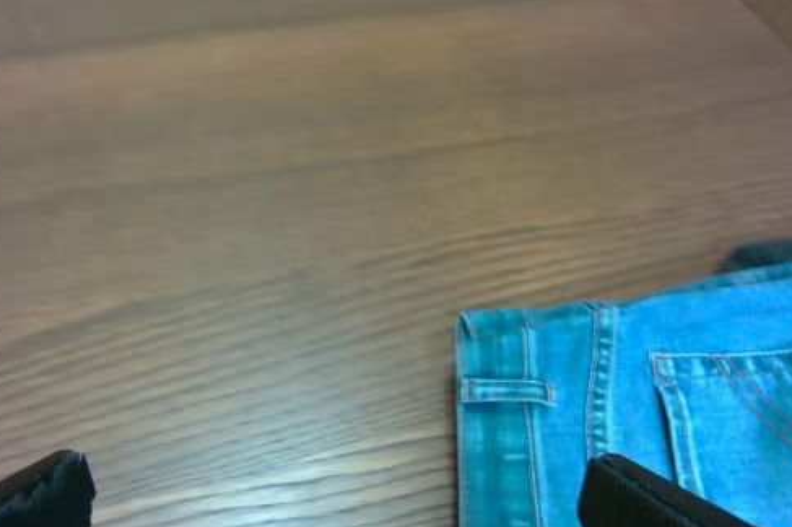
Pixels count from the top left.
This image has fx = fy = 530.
- Should you shift left or right to be lined up with the jeans at (695, 379)?
- Right
- What is the depth value of the jeans at (695, 379)? No need to be exact.
- 11in
